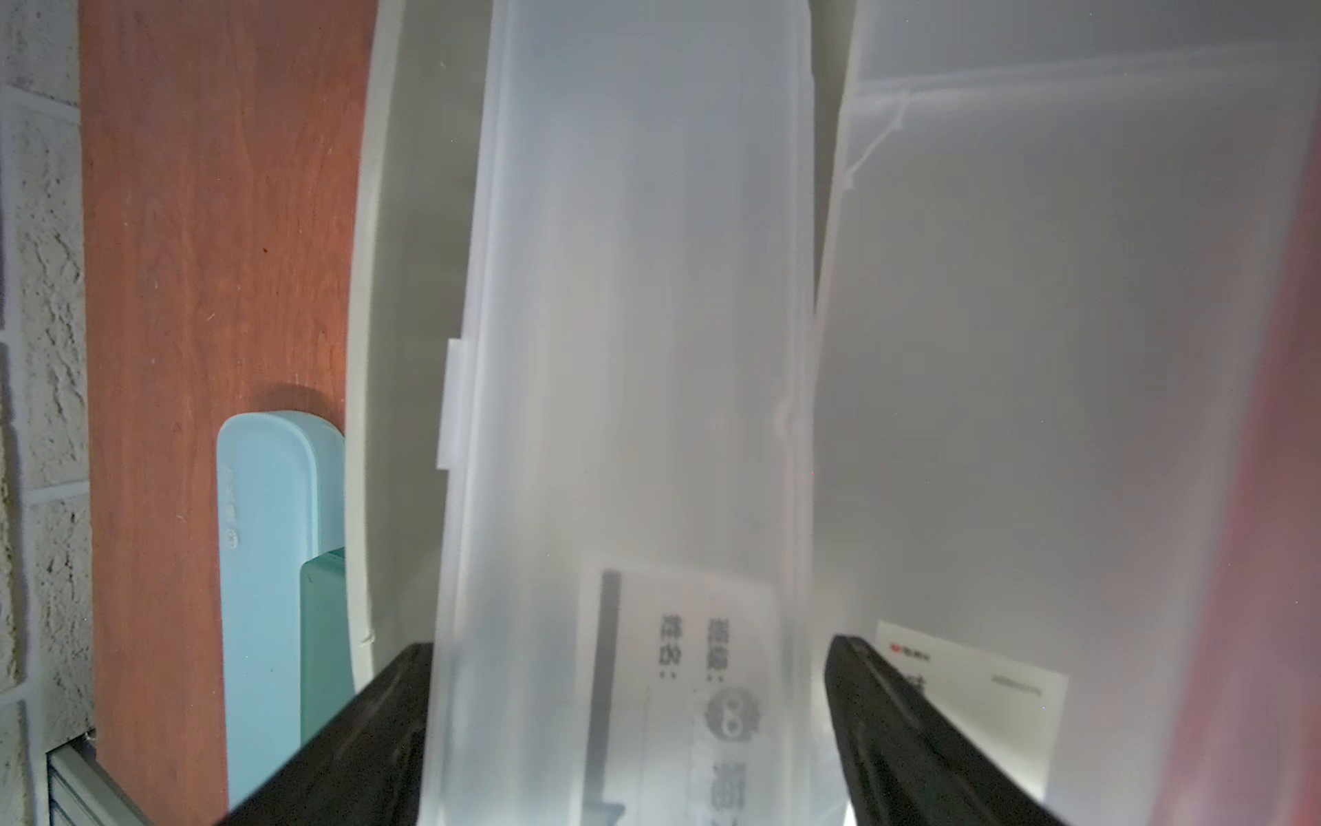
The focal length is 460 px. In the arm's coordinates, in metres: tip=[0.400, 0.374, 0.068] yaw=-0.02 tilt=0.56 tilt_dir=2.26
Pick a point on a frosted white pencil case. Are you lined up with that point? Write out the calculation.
Frosted white pencil case: at (627, 287)
Spot straight below the gripper: (709, 580)
Error right in the image ≈ -0.006 m
Error up in the image ≈ 0.074 m
Image right, in the arm's axes = (cos(yaw), sin(yaw)) = (cos(-0.02), sin(-0.02)) = (1.000, -0.020)
Image up, in the arm's axes = (-sin(yaw), cos(yaw)) = (0.020, 1.000)
Move = error right · image right + error up · image up = -0.006 · (1.000, -0.020) + 0.074 · (0.020, 1.000) = (-0.005, 0.074) m
New position = tip + move = (0.400, 0.374) + (-0.005, 0.074) = (0.395, 0.448) m
Length of the move = √((-0.005)² + 0.074²) = 0.074 m
Lined up (within 0.02 m)? 0.074 ≥ 0.02, so no
